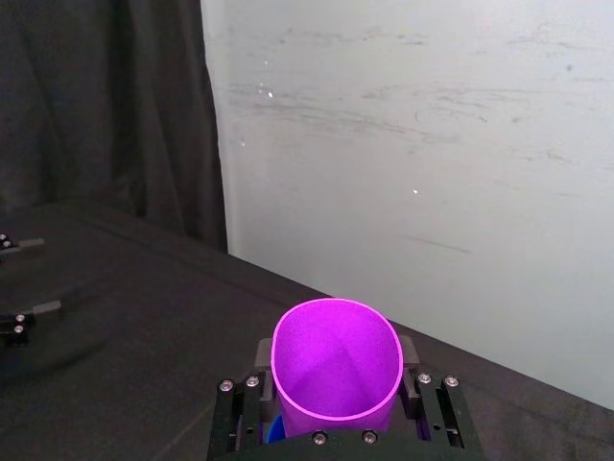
What is the direct line distance between the point at (117,147) and the point at (123,92)? Give it in cm.

10.6 centimetres

What is the direct line distance between the point at (21,149) and the purple cup near (336,370)? Give it in cm.

72.7 centimetres

What is the direct line distance between the point at (427,19) and the point at (270,360)? Give it in cm.

56.1 centimetres

What is the direct line distance between the point at (123,227) and the point at (366,92)? Give it in cm.

46.5 centimetres

i need the depth for the purple cup near (336,370)
Give it in cm.

19.4 centimetres

Tell me the distance from the camera to the point at (117,147). Give it in cm.

75.2 centimetres

